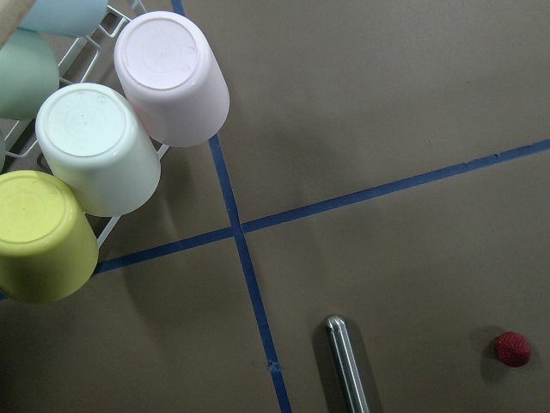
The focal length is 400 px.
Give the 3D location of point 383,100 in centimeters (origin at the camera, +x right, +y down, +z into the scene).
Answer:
(10.6, -10.6, 39.3)

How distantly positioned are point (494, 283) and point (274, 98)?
0.278 meters

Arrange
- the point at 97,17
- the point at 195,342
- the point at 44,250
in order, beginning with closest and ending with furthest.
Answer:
the point at 44,250 < the point at 97,17 < the point at 195,342

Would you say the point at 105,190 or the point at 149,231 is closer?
the point at 105,190

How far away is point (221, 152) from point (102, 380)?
0.244m

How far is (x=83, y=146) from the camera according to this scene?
0.763 ft

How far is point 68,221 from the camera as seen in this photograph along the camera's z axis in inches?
9.54

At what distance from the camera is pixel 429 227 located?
387 mm

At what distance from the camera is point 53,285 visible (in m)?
0.265

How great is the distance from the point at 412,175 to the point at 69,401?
39.2 cm

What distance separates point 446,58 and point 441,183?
12.4cm

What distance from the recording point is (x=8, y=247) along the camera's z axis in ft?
0.742

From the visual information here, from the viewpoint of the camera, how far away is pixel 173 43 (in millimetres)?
237

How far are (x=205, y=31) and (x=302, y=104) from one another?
4.70 inches

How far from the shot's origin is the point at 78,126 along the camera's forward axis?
234 mm

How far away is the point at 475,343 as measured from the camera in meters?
0.382

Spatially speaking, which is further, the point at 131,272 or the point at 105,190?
the point at 131,272

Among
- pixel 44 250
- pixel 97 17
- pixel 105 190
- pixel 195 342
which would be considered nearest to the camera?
pixel 44 250

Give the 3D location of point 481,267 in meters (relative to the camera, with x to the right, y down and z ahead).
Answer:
(0.199, 0.056, 0.386)

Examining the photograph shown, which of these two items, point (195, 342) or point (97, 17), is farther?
point (195, 342)

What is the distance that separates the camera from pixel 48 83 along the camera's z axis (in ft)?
0.995

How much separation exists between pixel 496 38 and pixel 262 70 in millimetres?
235

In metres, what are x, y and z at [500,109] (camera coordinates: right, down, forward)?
(0.222, -0.098, 0.393)
